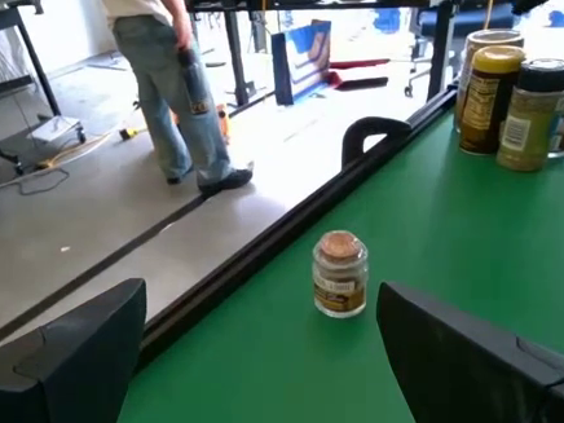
1. Compared with the spot now at the image centre, does the lid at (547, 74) slip out of the picture earlier or later when the camera turns left?
earlier
2. If the image were rotated 180 degrees, which side would the lid be on, right or left?
left
